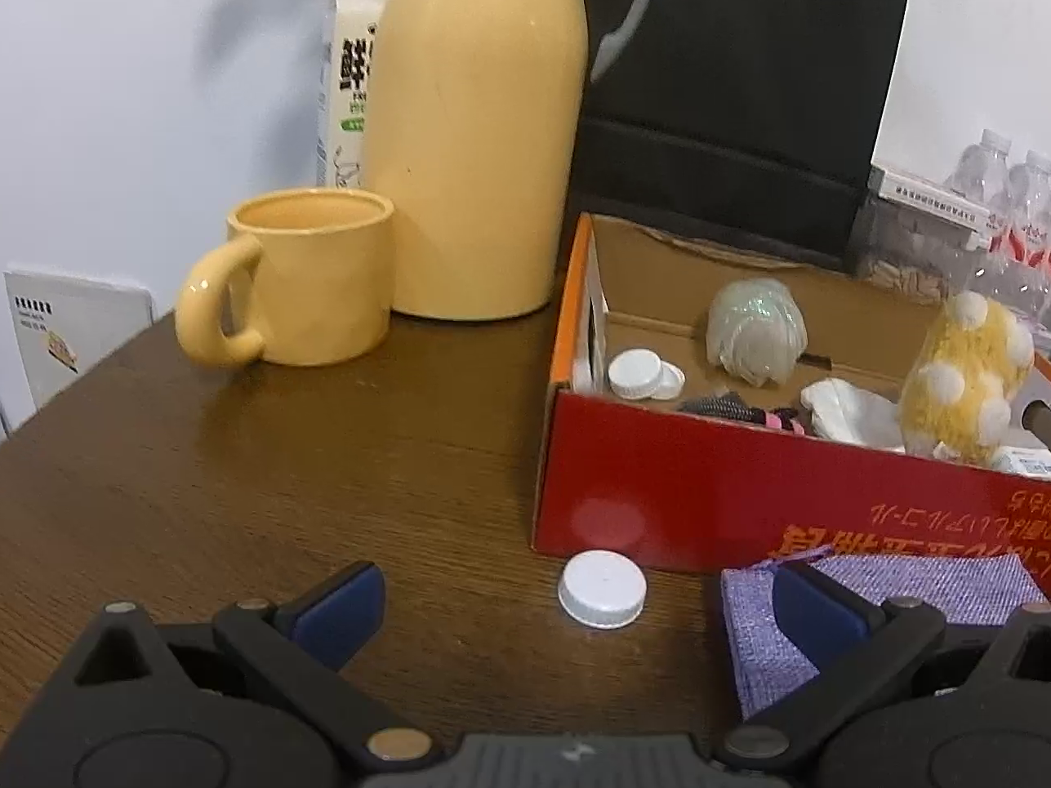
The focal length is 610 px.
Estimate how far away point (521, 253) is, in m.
0.364
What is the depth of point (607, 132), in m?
0.438
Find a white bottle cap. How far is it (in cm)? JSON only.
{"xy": [603, 588], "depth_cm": 19.7}
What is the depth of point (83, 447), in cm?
21.4
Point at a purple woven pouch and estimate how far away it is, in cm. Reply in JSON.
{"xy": [947, 587], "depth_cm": 18.8}
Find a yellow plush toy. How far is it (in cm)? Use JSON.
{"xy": [968, 382], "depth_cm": 24.3}
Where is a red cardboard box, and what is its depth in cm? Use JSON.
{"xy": [707, 492], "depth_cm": 19.4}
